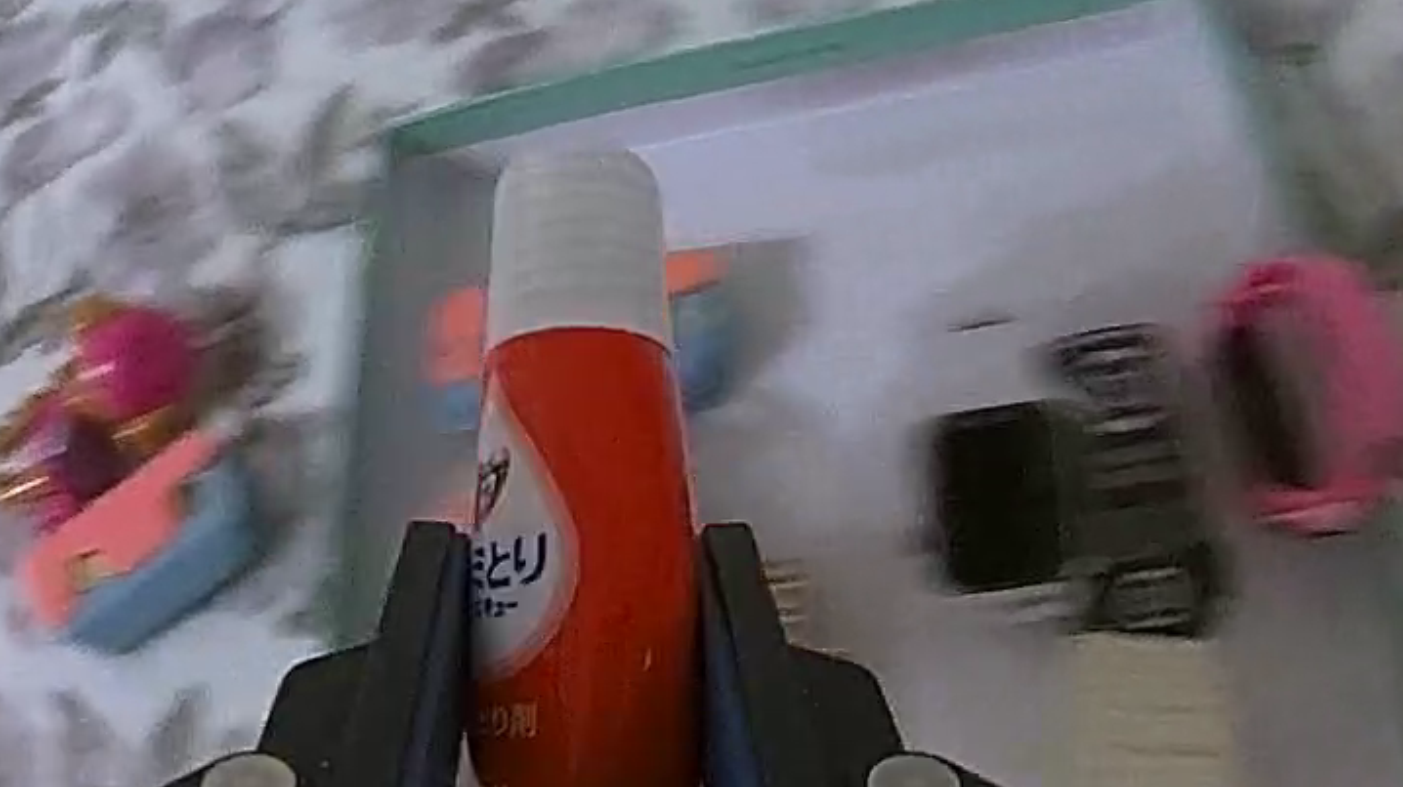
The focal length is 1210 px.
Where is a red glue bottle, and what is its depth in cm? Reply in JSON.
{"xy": [591, 705], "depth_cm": 10.0}
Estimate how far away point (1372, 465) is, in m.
0.193
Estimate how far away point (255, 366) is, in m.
0.353
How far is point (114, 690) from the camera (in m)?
0.306
